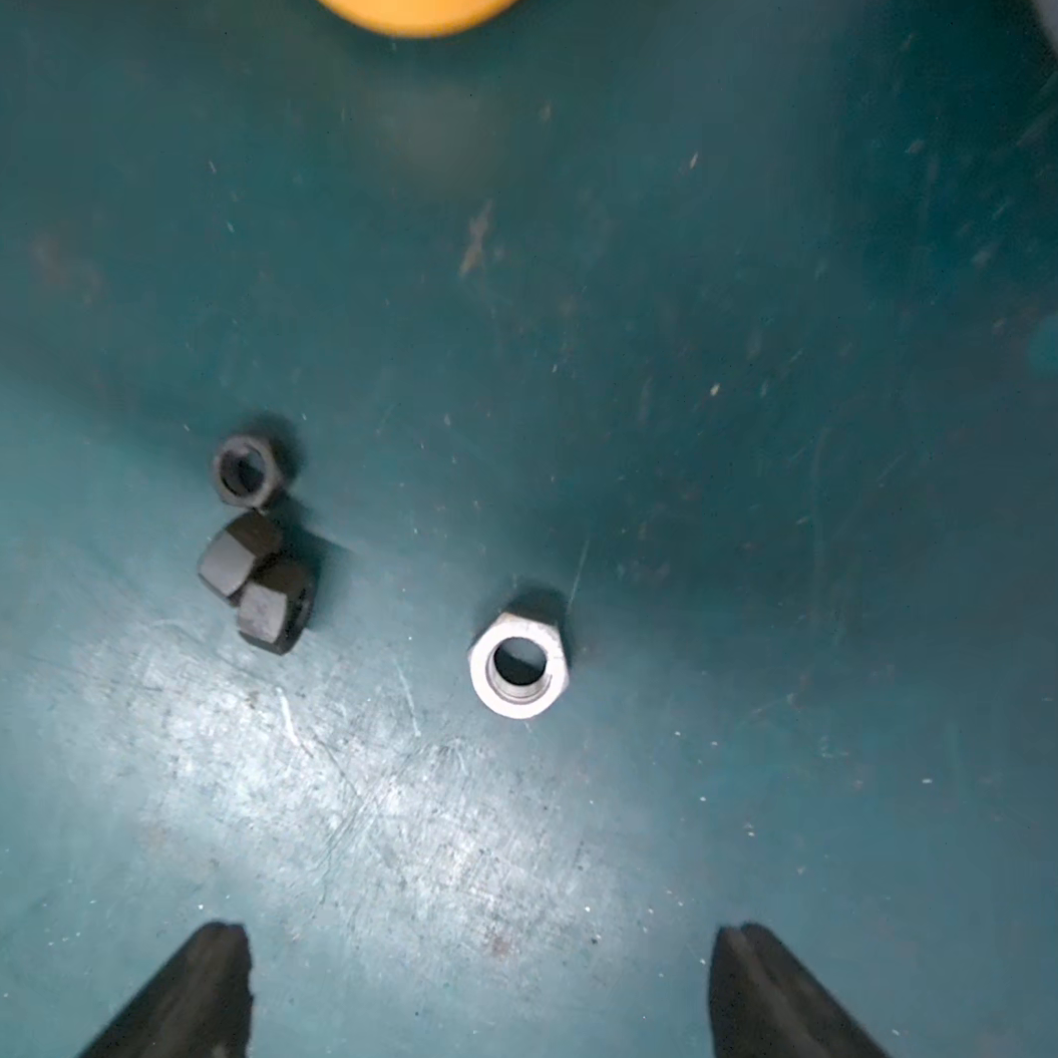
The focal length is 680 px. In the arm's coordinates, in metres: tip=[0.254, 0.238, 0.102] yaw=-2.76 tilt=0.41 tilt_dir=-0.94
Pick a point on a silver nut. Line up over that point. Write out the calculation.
Silver nut: at (517, 664)
Going straight down, the gripper lands at: (498, 764)
Offset right in the picture ~ 0.005 m
Offset up in the picture ~ 0.026 m
Picture right, in the arm's axes = (cos(yaw), sin(yaw)) = (cos(-2.76), sin(-2.76)) = (-0.928, -0.372)
Picture up, in the arm's axes = (-sin(yaw), cos(yaw)) = (0.372, -0.928)
Move = offset right * picture right + offset up * picture up = 0.005 * (-0.928, -0.372) + 0.026 * (0.372, -0.928) = (0.005, -0.026) m
New position = tip + move = (0.254, 0.238) + (0.005, -0.026) = (0.259, 0.212) m
Length of the move = sqrt(0.005**2 + (-0.026)**2) = 0.026 m
Already lined up (within 0.02 m)? 0.026 >= 0.02, so no
